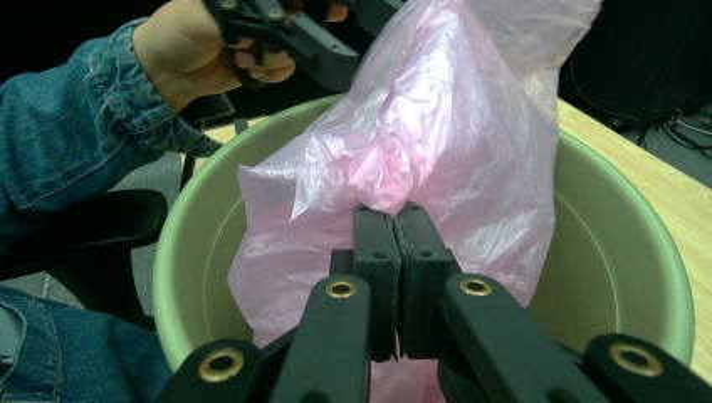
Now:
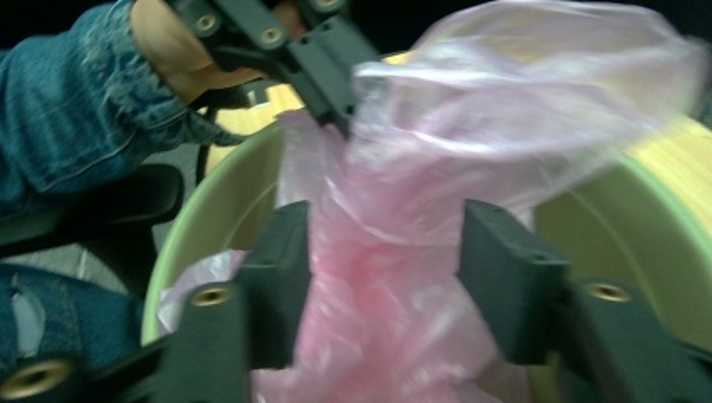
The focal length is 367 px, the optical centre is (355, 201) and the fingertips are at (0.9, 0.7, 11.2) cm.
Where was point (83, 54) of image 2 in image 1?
[85, 71]
